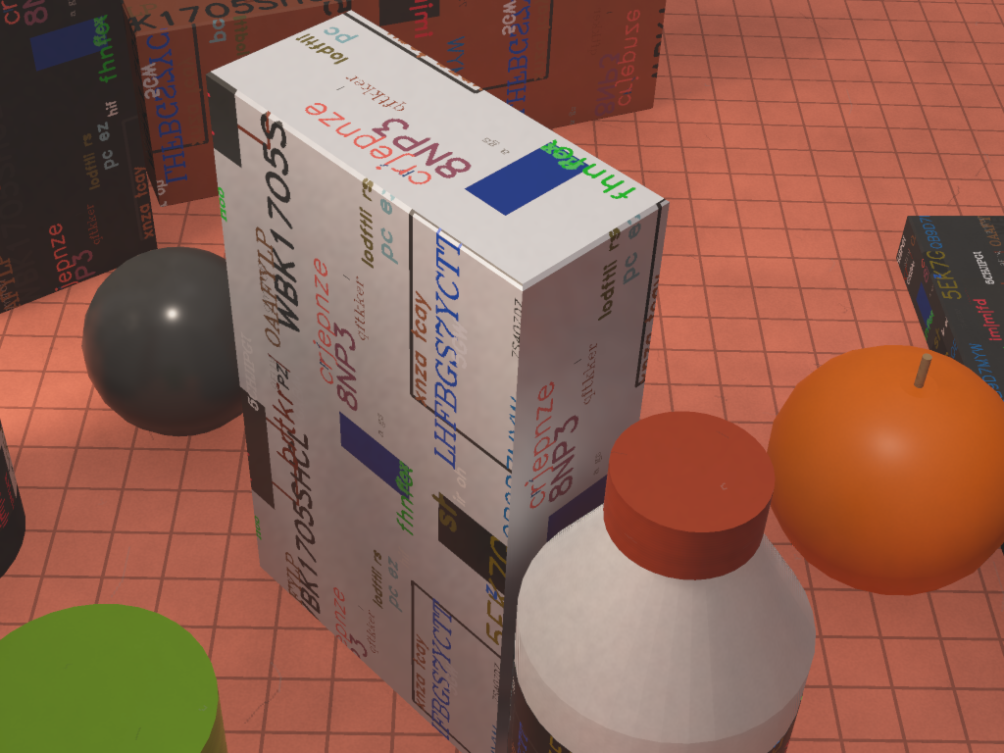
The bottle at (665, 607) appears at a camera distance of 28.0 cm.
The photo places the box at (423, 348) at a depth of 31.2 cm.
Measured in 3D, the distance from the surface at (63, 385) to the bottle at (665, 607) is 26.9 cm.
The segment joining the ball at (166, 342) and the box at (423, 348) has a length of 14.5 cm.
From the viewpoint of this photo, the ball at (166, 342) is 43.4 cm away.
